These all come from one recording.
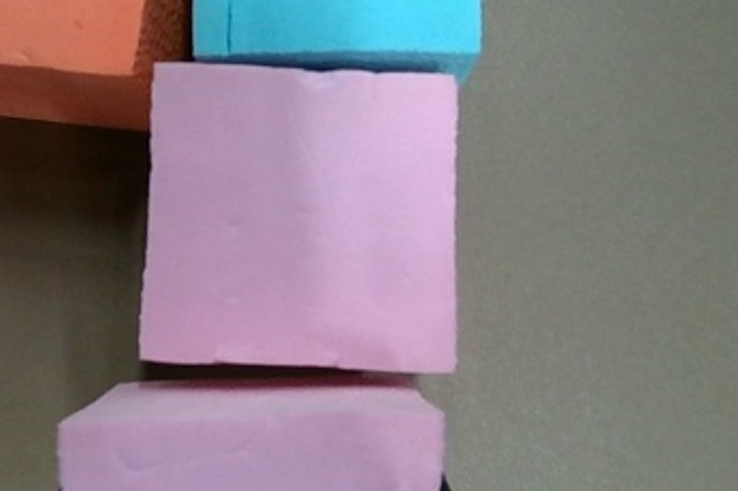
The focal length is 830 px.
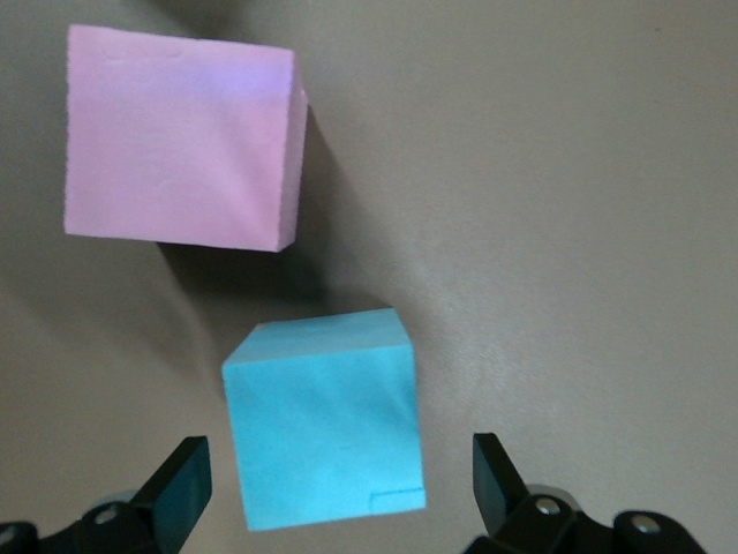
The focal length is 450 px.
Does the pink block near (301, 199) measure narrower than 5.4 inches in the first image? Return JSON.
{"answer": true}

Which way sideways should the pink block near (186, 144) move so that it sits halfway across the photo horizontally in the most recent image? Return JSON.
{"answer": "right"}

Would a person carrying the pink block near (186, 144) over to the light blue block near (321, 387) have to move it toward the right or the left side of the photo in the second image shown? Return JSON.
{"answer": "right"}

